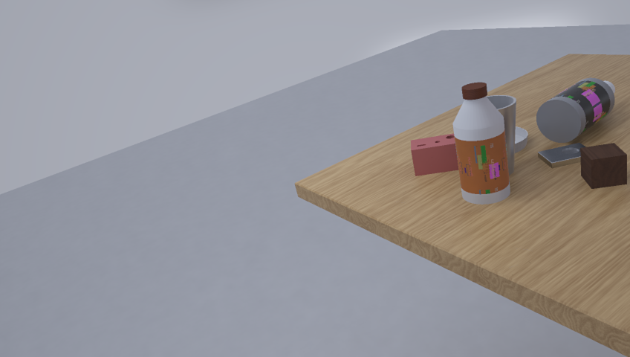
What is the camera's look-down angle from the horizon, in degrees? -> Around 22 deg.
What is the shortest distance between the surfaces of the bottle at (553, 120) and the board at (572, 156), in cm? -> Around 1.3 cm.
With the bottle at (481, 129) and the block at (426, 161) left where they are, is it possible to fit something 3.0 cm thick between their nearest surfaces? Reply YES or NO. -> YES.
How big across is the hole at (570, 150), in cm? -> Around 2.3 cm.
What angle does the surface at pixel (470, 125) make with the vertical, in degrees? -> Around 31 deg.
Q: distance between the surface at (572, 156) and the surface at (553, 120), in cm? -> Around 8.4 cm.
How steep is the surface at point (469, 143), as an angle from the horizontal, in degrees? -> Around 90 deg.
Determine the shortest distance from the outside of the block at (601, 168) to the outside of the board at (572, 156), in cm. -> Around 3.9 cm.
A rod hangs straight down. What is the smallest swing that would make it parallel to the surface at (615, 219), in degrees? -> Around 90 deg.
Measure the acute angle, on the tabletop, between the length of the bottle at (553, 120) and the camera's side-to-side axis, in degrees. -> Around 38 deg.
